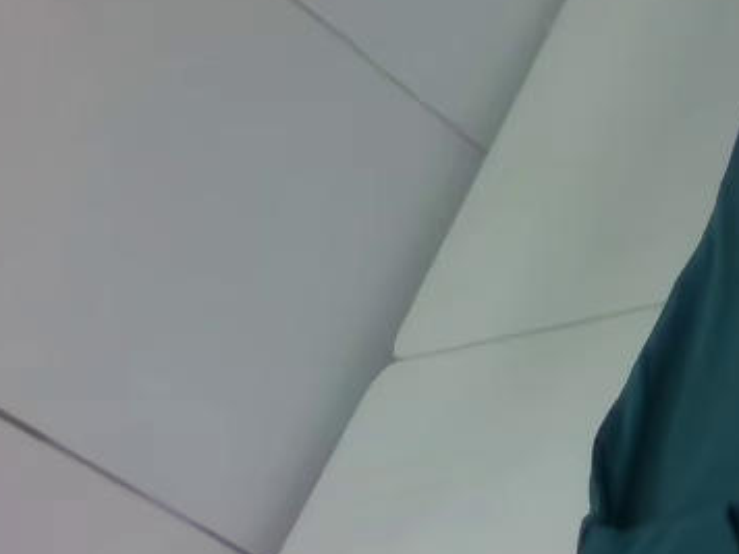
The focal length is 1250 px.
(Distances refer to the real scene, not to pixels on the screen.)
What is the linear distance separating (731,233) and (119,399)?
46.5cm

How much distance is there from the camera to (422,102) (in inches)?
39.55

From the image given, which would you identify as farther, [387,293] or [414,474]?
[387,293]

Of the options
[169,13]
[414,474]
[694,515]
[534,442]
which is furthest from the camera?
[169,13]

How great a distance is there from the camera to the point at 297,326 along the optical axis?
37.74 inches

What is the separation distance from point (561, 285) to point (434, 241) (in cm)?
24.4

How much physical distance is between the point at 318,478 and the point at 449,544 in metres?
0.272

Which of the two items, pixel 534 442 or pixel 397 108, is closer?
pixel 534 442

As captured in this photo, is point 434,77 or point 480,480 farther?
point 434,77

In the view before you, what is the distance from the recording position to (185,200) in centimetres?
92.1

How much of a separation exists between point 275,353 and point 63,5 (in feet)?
0.937

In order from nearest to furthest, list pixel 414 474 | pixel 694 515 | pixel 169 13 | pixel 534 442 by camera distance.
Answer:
pixel 694 515 → pixel 534 442 → pixel 414 474 → pixel 169 13

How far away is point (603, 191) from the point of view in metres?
0.797

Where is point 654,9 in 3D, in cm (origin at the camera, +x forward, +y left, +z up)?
(89.1, -20.5, 19.3)

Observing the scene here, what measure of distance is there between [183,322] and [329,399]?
12.7cm

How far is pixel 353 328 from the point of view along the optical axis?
977 mm

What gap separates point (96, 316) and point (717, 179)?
0.445 m

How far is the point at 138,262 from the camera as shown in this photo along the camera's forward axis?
908 millimetres

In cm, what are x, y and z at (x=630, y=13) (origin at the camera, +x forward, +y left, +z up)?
(92.4, -19.4, 19.7)

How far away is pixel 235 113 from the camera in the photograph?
0.934 meters

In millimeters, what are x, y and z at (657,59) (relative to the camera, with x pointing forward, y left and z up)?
(841, -195, 149)

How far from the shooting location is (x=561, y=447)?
66.4 centimetres

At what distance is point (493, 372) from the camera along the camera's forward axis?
0.786m
